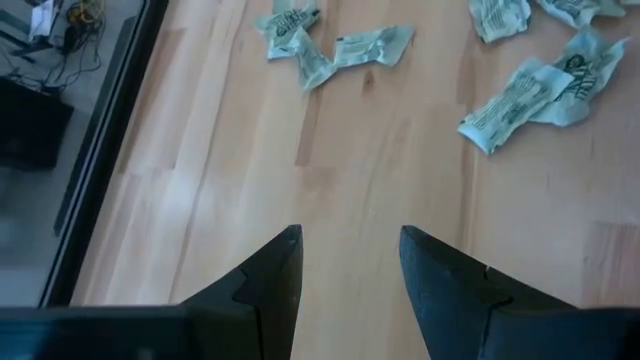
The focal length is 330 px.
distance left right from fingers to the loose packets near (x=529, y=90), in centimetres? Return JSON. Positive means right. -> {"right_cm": 10.3}
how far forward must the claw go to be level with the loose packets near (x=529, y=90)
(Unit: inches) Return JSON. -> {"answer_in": 3.4}
